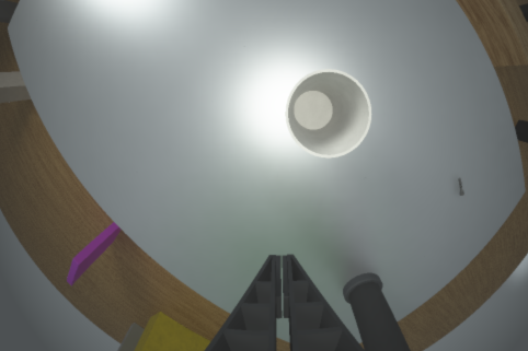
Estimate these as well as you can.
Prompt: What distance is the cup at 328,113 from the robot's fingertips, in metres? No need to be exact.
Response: 0.25 metres

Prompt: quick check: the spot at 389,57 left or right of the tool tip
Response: right

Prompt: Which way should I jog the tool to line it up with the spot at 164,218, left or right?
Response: left

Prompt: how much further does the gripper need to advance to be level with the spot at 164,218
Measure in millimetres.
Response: 231 millimetres

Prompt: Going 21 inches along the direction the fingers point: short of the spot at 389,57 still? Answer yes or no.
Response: no

